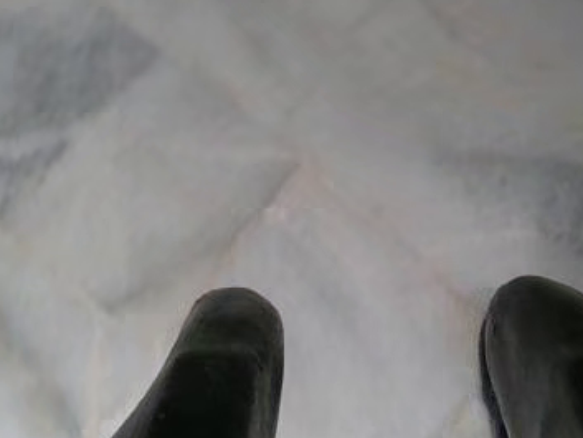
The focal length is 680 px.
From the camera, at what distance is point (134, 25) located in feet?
2.31

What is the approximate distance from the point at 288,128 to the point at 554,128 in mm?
252

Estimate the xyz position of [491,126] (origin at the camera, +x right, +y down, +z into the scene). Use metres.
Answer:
(0.189, -0.087, 0.627)

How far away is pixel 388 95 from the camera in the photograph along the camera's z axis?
647mm

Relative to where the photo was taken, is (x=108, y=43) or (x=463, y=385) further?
(x=108, y=43)

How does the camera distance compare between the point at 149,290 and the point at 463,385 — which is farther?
the point at 149,290

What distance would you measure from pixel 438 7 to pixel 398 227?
210 millimetres

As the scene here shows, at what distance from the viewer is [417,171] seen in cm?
63.8

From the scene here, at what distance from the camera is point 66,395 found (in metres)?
0.70

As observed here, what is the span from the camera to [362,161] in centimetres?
64.8

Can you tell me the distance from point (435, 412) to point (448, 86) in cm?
31.0

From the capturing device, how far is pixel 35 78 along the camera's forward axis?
0.72 meters

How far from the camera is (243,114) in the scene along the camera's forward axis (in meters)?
0.67

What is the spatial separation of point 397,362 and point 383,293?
6.8 centimetres

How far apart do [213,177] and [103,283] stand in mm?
158

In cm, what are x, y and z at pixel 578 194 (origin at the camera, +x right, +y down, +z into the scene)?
(26.8, -2.3, 60.7)

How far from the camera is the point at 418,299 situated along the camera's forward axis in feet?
2.07

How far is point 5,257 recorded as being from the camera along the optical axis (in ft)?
2.36

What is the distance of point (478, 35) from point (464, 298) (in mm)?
248

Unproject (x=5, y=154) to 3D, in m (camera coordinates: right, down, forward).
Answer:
(-0.294, -0.065, 0.725)

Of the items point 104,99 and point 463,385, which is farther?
point 104,99
